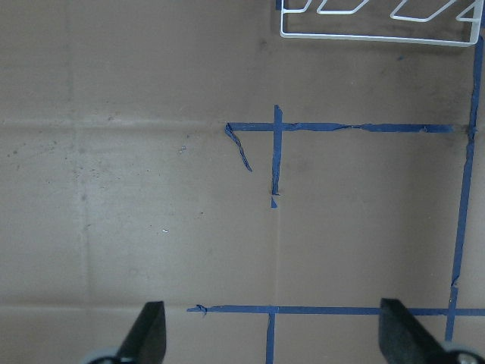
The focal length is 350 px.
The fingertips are 290 millimeters off the table.
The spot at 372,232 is 0 millimeters above the table.
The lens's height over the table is 440 millimeters.
